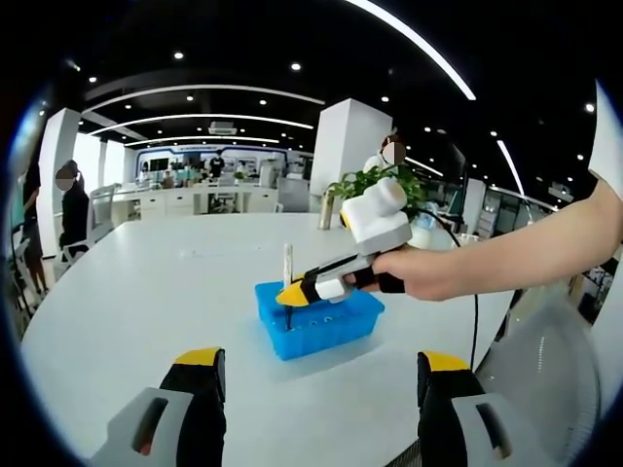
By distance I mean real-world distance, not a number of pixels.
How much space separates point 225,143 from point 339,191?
4.813 meters

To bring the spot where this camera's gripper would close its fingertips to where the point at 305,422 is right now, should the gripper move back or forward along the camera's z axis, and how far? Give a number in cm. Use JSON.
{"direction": "forward", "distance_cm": 4.2}

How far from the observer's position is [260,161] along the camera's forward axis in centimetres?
454.5

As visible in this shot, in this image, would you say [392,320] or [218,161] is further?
[218,161]

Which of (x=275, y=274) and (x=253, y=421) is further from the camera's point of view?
(x=275, y=274)

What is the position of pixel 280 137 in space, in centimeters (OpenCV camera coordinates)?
(-104.4, -287.2, 442.4)

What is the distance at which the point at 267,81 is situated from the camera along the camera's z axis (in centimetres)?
227.5

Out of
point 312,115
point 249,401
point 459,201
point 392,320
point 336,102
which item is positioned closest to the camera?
point 249,401

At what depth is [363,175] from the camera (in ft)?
2.421

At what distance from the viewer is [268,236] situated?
28.25 inches

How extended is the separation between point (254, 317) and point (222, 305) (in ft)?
0.224

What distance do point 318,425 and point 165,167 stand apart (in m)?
5.114

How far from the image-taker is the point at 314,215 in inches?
48.39

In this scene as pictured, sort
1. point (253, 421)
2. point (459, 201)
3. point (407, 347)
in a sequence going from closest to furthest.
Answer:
point (253, 421)
point (407, 347)
point (459, 201)

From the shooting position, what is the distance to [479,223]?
4432 mm

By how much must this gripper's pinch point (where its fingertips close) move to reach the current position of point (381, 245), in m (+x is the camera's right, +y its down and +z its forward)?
(0.058, -0.067, 0.095)

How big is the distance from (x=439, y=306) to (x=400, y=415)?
302 mm

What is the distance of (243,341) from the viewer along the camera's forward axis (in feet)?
0.840

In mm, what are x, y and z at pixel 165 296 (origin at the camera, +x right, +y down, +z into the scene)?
(-300, 81, 302)

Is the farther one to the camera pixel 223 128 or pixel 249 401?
pixel 223 128

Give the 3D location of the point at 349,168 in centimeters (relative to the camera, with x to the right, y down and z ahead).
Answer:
(41.3, -130.4, 294.8)

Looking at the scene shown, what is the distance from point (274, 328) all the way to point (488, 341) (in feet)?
1.320

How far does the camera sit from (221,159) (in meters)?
4.136

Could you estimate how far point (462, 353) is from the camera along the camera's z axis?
0.260 meters

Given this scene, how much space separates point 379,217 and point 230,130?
5.258 meters

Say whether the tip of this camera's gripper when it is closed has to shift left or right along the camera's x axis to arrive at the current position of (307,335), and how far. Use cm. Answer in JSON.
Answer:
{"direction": "left", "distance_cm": 2.2}

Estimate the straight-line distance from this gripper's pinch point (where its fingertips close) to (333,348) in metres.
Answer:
0.175
